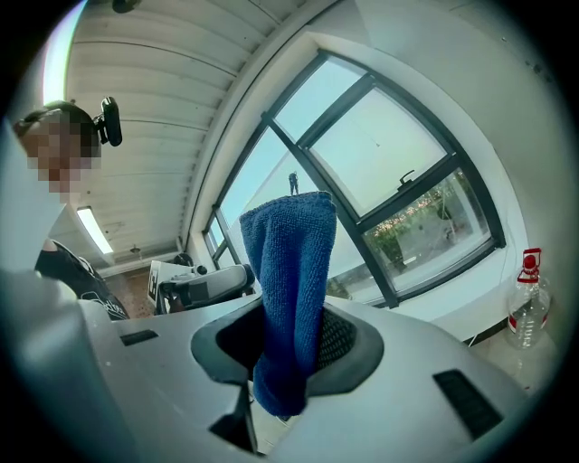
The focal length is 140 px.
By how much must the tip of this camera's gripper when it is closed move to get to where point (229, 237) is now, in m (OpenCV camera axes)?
(-1.018, 0.103, 2.091)

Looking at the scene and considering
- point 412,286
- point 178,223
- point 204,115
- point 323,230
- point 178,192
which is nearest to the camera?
point 323,230

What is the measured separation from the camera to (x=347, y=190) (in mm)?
1030

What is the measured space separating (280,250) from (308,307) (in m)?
0.035

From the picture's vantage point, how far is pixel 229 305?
7.8 cm

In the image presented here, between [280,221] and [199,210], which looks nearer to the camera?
[280,221]

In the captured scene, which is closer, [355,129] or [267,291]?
[267,291]

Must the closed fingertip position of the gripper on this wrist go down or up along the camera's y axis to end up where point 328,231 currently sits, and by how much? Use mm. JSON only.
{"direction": "up", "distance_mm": 51}

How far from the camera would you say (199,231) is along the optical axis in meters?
2.748

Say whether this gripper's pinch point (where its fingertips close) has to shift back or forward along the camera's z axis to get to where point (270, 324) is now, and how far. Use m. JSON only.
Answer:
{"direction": "back", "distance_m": 0.032}

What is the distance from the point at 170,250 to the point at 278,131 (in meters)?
3.781

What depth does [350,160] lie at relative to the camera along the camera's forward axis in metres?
0.970

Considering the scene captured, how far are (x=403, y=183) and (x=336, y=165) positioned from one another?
526mm

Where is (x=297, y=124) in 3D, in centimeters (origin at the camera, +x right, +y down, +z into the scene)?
(7.4, -104.5, 117.6)

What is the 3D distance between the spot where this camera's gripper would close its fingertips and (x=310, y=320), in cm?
4.3

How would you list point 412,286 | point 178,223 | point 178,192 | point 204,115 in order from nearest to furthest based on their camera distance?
1. point 412,286
2. point 204,115
3. point 178,192
4. point 178,223

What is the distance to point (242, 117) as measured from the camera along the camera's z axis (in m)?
1.250

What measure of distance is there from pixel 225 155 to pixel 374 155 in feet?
5.639

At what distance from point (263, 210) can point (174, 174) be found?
2459mm

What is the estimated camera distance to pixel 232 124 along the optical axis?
50.14 inches

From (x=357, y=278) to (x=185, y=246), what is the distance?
384.3cm

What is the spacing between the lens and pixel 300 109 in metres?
1.123

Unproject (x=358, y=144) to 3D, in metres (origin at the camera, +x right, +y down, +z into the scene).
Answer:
(0.540, -0.660, 0.905)

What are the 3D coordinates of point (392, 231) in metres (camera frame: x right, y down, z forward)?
(0.787, 0.022, 0.905)

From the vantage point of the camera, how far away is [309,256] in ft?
0.239

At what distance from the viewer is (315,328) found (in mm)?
67
